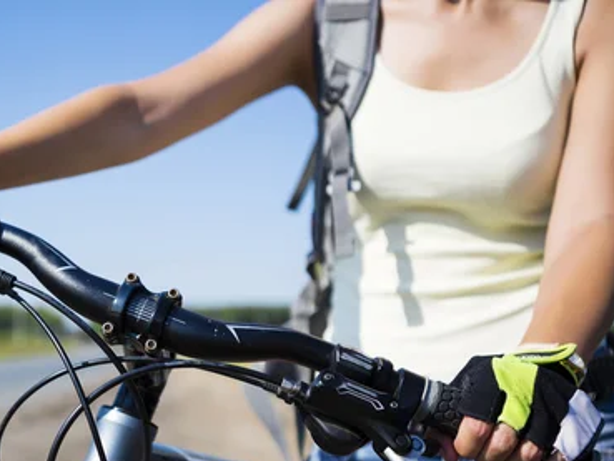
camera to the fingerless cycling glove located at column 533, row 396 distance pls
~0.859 metres
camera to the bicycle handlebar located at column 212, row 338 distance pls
~0.871 metres
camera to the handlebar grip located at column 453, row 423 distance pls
~0.862 metres
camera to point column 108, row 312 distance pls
~0.871 metres
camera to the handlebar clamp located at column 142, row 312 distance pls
~0.865 metres
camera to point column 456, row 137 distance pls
~1.161 metres
